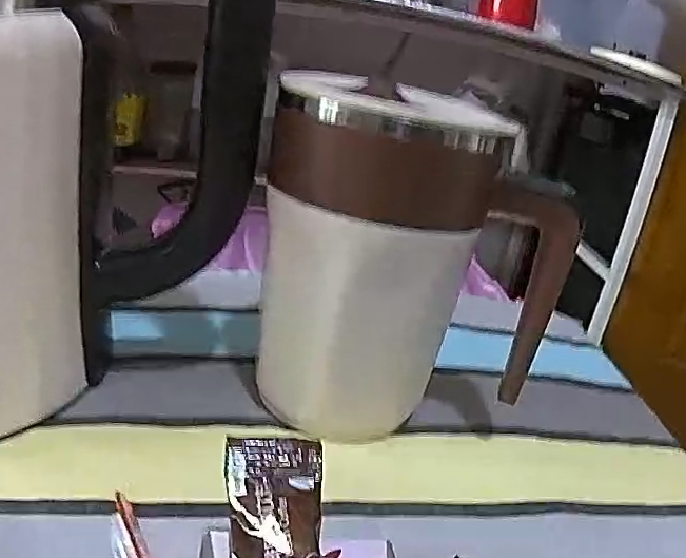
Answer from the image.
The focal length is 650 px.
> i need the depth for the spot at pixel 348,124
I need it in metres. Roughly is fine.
0.21 m
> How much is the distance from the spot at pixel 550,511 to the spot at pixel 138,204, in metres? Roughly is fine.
1.06 m
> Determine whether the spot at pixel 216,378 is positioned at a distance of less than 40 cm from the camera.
Yes
